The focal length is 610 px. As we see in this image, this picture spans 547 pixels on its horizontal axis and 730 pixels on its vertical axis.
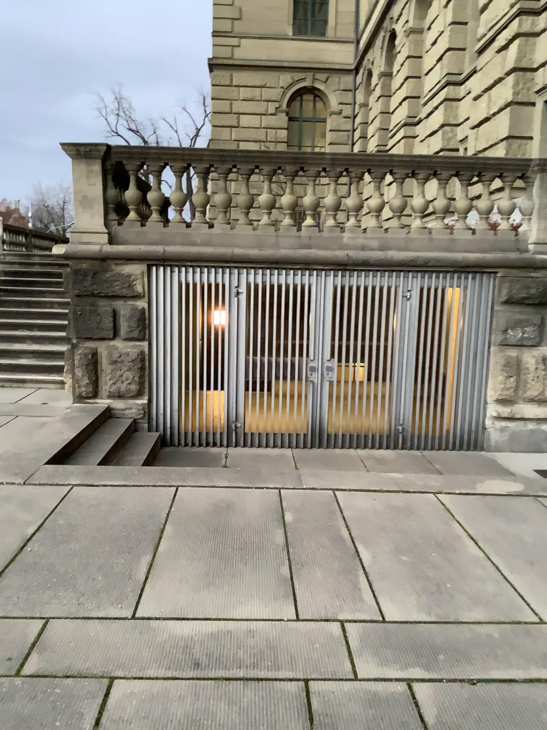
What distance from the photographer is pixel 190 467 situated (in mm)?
4902

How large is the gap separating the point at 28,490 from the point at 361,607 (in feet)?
8.19

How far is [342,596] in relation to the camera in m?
2.95

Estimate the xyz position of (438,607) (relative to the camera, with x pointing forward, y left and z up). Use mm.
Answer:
(2883, -792, -1191)

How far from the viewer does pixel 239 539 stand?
3564mm

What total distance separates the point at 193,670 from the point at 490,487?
2901mm

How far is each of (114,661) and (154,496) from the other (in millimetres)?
1809

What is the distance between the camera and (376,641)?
2.59 metres

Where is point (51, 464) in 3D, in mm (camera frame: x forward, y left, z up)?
(4707, 1718, -837)

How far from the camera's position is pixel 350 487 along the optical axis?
4.48 meters

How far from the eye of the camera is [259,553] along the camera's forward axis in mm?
3387

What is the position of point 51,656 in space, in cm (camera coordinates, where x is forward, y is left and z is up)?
(242, 88, -119)

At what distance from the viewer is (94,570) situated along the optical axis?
310 centimetres

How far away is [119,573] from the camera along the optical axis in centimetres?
309

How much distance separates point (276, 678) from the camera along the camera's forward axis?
2.34 m

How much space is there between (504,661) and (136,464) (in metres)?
3.15
